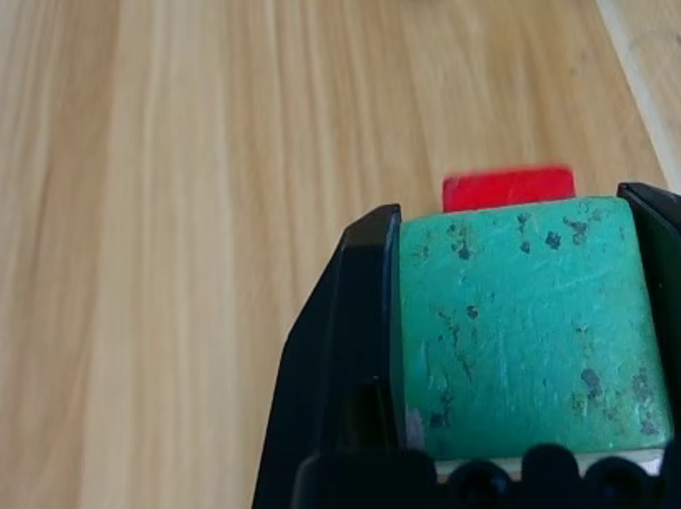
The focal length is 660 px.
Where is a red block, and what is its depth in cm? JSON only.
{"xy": [523, 185], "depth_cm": 19.3}
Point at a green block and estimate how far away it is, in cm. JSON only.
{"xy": [531, 348], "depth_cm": 10.3}
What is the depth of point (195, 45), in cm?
29.6
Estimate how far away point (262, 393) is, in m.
0.220
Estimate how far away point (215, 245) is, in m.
0.249
